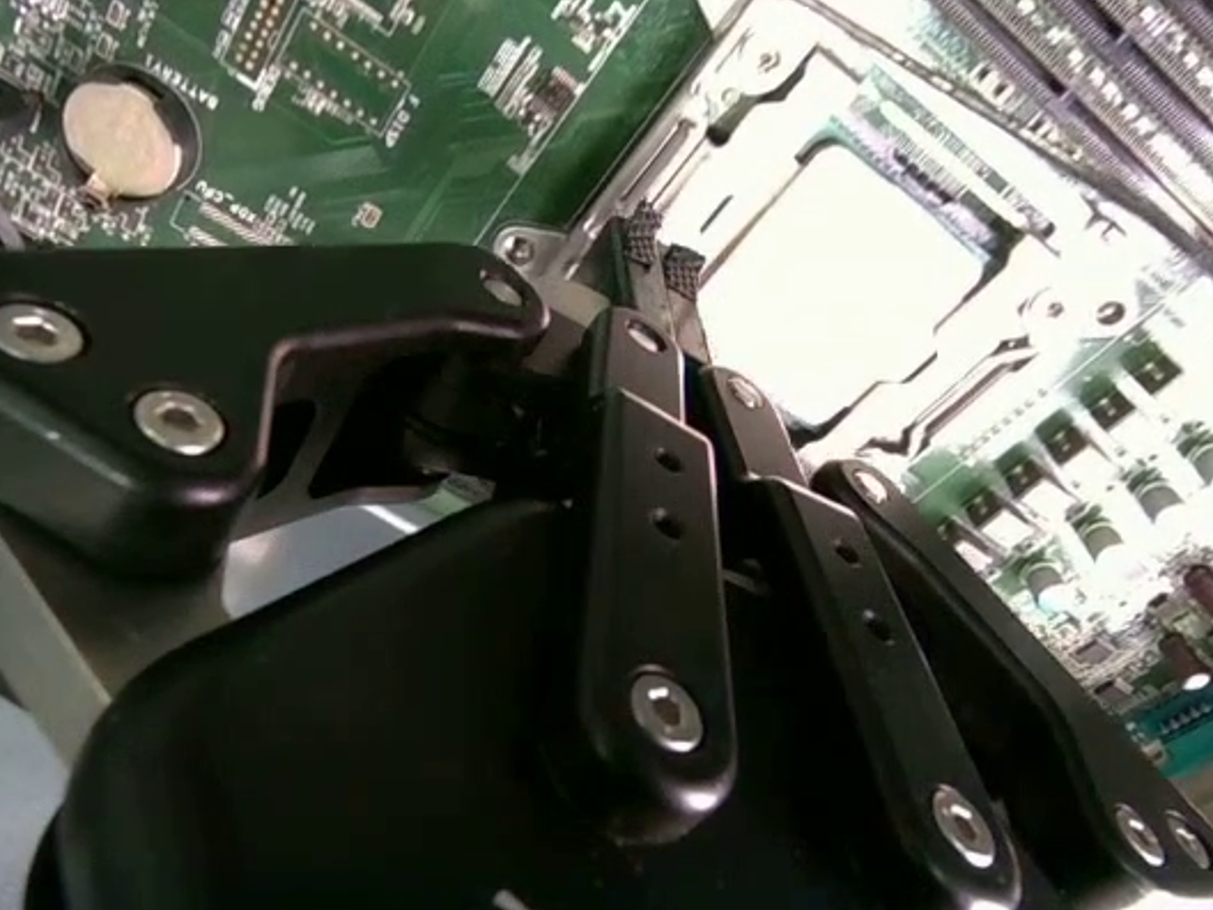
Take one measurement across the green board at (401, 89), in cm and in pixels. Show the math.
Real size ≈ 10.7 cm
Endpoints: (35, 89), (667, 89)
Size in pixels = 667 − 35 = 632 px
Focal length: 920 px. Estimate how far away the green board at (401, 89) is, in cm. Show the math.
Distance from the camera = focal length × real size ÷ size in pixels = 920 × 10.7 ÷ 632 = 15.6 cm
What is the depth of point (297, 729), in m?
0.063
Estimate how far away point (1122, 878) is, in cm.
8.6
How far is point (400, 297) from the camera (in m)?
0.103
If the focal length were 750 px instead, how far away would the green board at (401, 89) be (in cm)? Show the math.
Distance from the camera = focal length × real size ÷ size in pixels = 750 × 10.7 ÷ 632 = 12.7 cm
